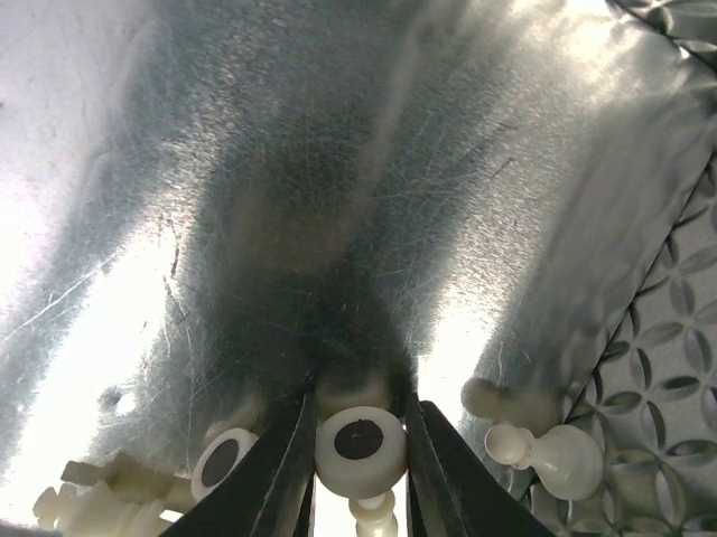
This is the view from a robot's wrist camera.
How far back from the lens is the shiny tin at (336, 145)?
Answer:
9 cm
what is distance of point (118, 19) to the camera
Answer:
8 cm
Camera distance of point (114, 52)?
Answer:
8 cm
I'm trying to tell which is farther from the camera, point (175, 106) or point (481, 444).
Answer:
point (481, 444)
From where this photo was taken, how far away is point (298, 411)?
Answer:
8 cm
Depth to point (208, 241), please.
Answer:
9 cm
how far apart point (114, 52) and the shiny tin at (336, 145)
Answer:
4 cm
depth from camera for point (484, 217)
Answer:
9 cm
